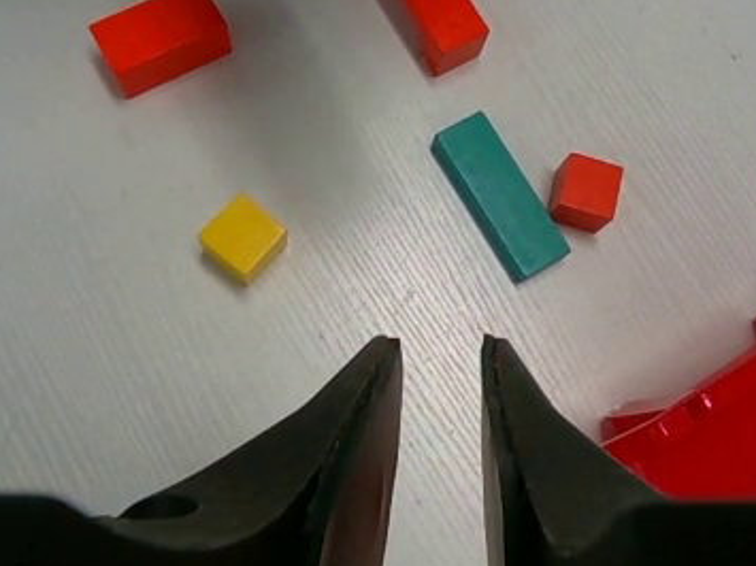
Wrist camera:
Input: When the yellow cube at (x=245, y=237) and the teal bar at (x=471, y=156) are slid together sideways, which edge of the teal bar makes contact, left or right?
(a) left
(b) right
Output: (a) left
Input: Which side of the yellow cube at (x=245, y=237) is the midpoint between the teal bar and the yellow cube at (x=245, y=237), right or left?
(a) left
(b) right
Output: (b) right
